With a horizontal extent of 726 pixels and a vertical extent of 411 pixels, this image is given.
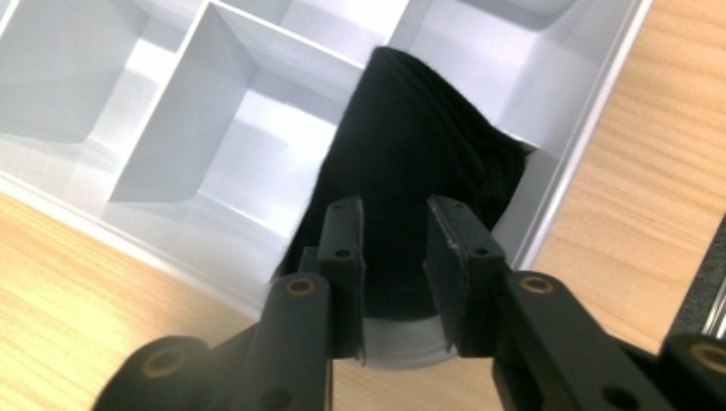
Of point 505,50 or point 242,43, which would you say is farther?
point 505,50

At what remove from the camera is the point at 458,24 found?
0.574 feet

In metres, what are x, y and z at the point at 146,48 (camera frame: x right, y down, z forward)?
(-0.106, -0.077, 0.182)

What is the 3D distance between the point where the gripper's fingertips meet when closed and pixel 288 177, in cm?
8.0

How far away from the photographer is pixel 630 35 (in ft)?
0.32

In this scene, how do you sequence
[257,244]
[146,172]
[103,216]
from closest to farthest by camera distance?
[103,216] < [146,172] < [257,244]

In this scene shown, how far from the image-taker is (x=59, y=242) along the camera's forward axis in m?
0.18

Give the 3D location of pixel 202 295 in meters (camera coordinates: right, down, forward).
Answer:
(-0.076, 0.043, 0.177)

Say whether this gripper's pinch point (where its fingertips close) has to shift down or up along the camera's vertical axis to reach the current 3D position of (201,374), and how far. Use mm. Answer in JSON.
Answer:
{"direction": "down", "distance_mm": 19}

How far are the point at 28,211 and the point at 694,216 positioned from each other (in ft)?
1.05

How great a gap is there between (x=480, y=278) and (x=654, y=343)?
0.15 m

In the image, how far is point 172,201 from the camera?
6.46 inches

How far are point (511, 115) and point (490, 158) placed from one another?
0.06 m

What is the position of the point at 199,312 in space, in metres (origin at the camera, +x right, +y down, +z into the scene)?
(-0.078, 0.051, 0.177)

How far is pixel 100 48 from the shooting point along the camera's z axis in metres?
0.17

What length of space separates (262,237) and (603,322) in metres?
0.16

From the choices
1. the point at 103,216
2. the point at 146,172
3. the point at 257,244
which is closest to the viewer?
the point at 103,216

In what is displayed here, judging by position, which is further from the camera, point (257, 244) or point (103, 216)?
point (257, 244)

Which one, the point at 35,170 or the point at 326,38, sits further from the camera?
the point at 326,38

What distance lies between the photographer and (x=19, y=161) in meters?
0.12

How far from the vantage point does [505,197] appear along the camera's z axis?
0.369ft

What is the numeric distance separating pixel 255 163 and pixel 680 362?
0.16 meters

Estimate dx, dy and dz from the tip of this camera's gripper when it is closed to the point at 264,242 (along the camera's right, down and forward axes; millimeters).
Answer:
(-53, 10, 55)

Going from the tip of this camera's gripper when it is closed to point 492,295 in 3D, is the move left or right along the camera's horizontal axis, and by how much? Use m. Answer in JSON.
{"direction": "right", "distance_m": 0.017}

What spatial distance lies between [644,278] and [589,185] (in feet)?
0.16

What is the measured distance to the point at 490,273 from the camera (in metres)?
0.07

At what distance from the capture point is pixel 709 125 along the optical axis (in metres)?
0.17
